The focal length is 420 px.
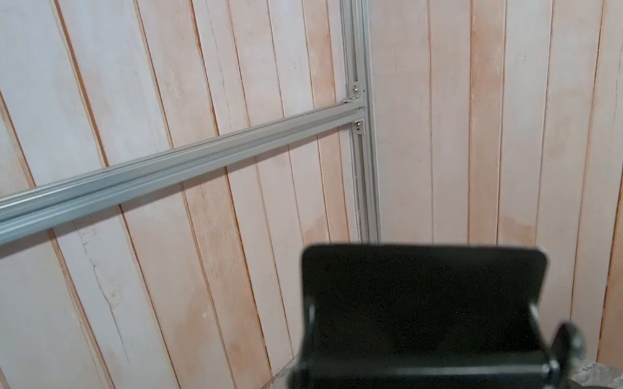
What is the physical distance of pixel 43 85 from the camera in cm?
44.7

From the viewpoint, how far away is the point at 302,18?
654 millimetres

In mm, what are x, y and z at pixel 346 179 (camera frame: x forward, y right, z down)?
(770, 67, -25)

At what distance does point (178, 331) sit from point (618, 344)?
66.4cm

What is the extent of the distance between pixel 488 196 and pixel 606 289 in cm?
23.7

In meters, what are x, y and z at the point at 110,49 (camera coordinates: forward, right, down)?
(0.482, -0.195, -0.137)

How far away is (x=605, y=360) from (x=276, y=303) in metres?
0.56

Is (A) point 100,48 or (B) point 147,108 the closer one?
(A) point 100,48

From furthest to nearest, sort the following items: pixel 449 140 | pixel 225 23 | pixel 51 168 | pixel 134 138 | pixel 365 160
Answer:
pixel 365 160
pixel 449 140
pixel 225 23
pixel 134 138
pixel 51 168

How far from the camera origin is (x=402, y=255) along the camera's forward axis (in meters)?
0.08

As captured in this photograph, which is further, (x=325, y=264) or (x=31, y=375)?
(x=31, y=375)

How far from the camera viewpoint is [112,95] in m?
0.49

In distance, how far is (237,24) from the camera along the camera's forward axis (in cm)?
58.0

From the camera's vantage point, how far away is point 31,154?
446 mm

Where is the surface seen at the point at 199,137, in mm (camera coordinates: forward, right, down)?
(564, -131, -65)

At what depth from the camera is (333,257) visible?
0.269ft

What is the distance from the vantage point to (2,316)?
17.38 inches

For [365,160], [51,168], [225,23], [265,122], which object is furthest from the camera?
[365,160]

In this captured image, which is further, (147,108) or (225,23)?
(225,23)

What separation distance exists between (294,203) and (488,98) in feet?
1.14

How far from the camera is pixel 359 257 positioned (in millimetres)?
81

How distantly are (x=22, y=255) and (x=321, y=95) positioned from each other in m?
0.43
